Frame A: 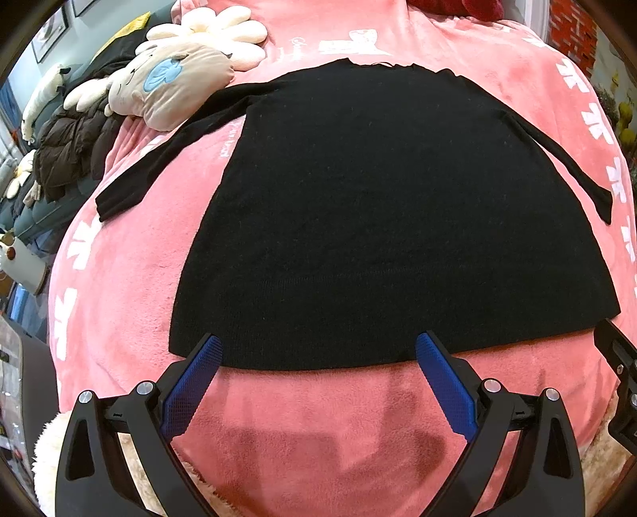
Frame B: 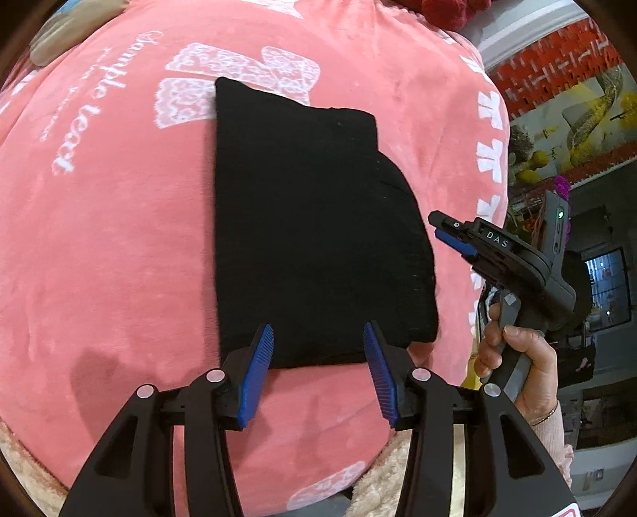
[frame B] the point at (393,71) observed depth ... 43 cm.
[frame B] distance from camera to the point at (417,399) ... 7 cm.
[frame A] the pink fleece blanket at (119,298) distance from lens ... 18 cm.
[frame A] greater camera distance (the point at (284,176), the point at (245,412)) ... The point at (284,176).
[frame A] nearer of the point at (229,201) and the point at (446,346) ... The point at (446,346).
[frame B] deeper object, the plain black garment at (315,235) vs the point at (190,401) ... The plain black garment at (315,235).
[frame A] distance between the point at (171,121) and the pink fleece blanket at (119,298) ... 44 cm.
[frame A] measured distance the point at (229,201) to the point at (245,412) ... 15 cm.
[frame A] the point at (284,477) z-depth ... 10 cm.
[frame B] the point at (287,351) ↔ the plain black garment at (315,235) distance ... 10 cm.
